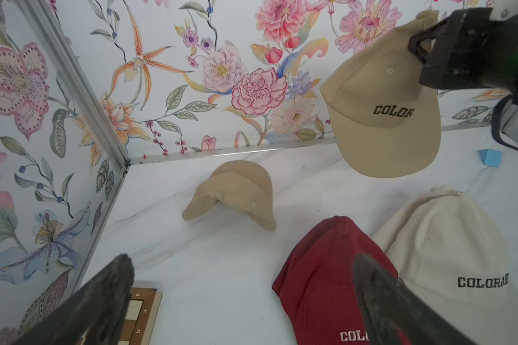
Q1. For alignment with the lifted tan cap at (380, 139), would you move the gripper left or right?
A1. right

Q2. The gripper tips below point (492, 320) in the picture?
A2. no

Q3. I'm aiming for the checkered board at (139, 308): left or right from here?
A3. left

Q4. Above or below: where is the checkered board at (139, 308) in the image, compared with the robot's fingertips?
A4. below

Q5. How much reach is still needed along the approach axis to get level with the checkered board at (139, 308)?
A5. approx. 153 millimeters

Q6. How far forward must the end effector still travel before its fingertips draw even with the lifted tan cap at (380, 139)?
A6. approx. 239 millimeters

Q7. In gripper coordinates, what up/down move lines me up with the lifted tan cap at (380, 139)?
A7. down by 63 millimeters

